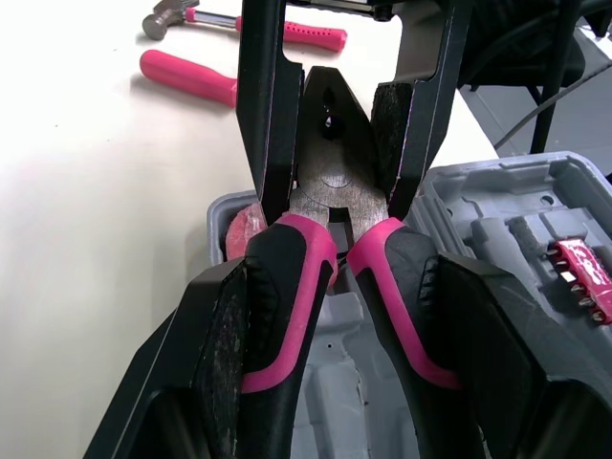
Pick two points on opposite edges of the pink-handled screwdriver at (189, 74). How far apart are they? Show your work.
Actual size ≈ 2.2 cm
Endpoints: (184, 91), (194, 63)
Size in pixels = √((194 - 184)² + (91 - 63)²) = 30 px
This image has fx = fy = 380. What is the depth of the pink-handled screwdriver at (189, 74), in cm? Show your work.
Distance = focal length × actual size / size in pixels = 380 × 2.2 / 30 = 27.9 cm
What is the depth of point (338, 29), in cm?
32.2
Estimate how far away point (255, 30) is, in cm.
8.8
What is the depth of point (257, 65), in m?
0.089
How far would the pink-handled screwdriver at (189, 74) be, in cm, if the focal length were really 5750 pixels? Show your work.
Distance = focal length × actual size / size in pixels = 5750 × 2.2 / 30 = 421.7 cm
